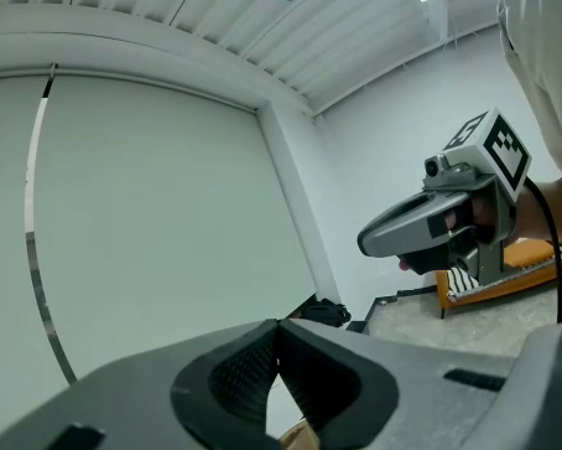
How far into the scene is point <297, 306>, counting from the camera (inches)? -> Approximately 60 inches
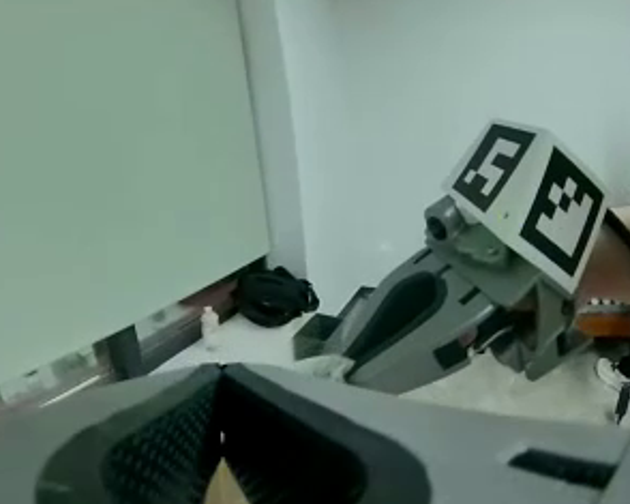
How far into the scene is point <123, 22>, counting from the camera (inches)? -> Approximately 33 inches
